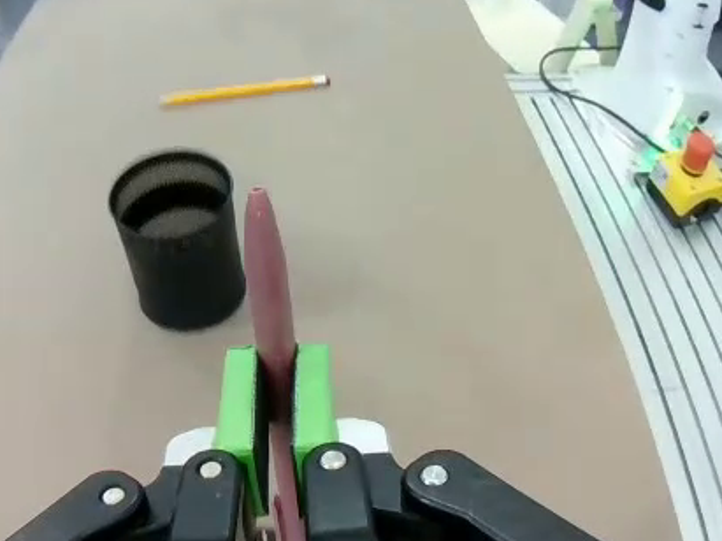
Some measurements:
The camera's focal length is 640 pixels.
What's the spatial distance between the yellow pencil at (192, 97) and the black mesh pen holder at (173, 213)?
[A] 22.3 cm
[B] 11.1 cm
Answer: A
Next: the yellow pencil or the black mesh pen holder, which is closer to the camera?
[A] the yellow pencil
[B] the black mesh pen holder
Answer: B
